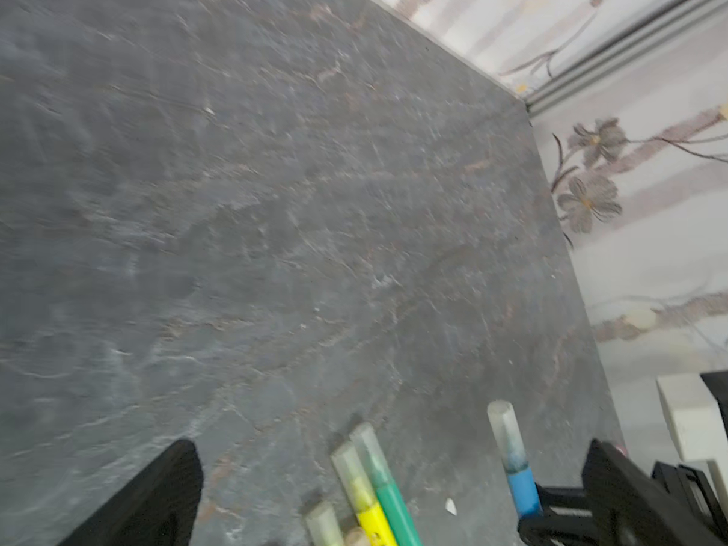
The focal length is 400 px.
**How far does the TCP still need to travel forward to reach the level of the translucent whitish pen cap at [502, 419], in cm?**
About 10.0 centimetres along the axis.

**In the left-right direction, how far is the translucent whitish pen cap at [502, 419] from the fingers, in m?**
Best guess: 0.065 metres to the right.

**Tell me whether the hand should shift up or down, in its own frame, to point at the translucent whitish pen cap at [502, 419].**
The gripper should go down.

